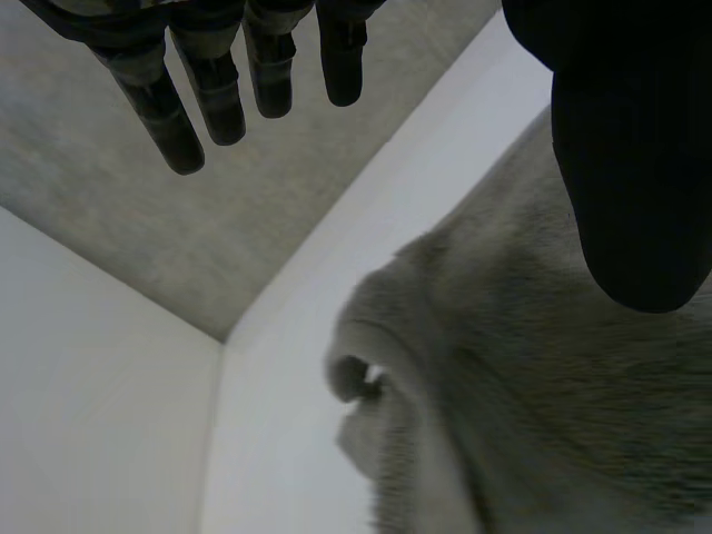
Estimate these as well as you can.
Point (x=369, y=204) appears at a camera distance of 53 cm.
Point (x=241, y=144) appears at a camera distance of 63 cm.
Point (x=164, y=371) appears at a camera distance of 54 cm.
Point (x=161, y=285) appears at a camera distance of 67 cm.
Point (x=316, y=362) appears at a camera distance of 38 cm.
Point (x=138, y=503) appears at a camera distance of 36 cm.
